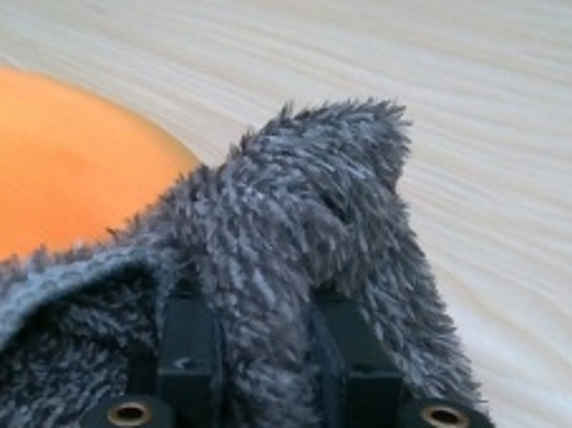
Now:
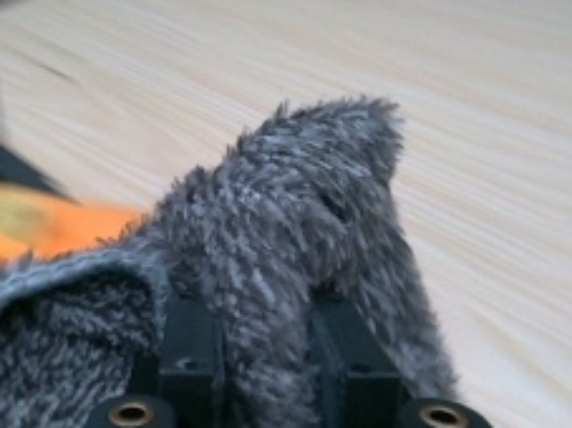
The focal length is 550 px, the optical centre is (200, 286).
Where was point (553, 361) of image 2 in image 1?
[526, 312]
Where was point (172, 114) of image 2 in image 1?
[97, 77]
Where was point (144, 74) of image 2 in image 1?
[65, 37]
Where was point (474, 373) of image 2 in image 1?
hidden
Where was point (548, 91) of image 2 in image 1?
[495, 29]
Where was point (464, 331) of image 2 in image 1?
hidden
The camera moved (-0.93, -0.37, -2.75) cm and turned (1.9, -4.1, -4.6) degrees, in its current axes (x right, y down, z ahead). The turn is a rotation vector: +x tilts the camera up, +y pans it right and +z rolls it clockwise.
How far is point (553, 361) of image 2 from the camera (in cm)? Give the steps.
In image 1: (526, 312)
Lens distortion: small
With the camera's turn undone = (526, 312) rotated by (-1.9, 4.1, 4.6) degrees = (579, 361)
Parallax in x = 579 - 553 = 26 px
Pixels from centre = 579 - 200 = 379 px
Depth = (focal length * move right - pixels from centre * move ahead) / parallax = (550 * (-0.93) - 379 * (-2.75)) / 26 = (-511.5 - (-1042.25)) / 26 = 530.75 / 26 = 20.4 cm
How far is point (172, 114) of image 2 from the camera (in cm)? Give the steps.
In image 1: (97, 77)
Lens distortion: small
With the camera's turn undone = (97, 77) rotated by (-1.9, 4.1, 4.6) degrees = (154, 94)
Parallax in y = 94 - 114 = -20 px
Pixels from centre = 94 - 286 = -192 px
Depth = (focal length * move down - pixels from centre * move ahead) / parallax = (550 * (-0.37) - (-192) * (-2.75)) / (-20) = (-203.5 - 528) / (-20) = -731.5 / (-20) = 36.6 cm
